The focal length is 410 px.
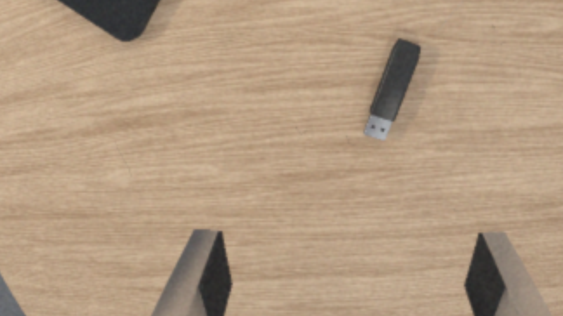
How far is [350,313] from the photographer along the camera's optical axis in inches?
10.91

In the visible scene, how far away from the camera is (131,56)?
215 millimetres

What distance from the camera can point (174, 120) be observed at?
0.749 feet

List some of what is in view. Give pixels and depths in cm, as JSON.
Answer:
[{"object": "plug", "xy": [391, 87], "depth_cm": 19.8}]

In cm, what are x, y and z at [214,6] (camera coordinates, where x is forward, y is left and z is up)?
(19.8, 3.5, 7.7)

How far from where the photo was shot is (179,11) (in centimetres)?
20.1

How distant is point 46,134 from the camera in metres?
0.24

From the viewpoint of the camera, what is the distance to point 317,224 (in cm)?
24.7

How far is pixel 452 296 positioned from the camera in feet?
0.85

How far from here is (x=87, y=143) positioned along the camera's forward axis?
24.2cm

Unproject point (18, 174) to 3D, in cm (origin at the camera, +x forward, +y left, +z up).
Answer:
(26.2, 19.6, -1.0)
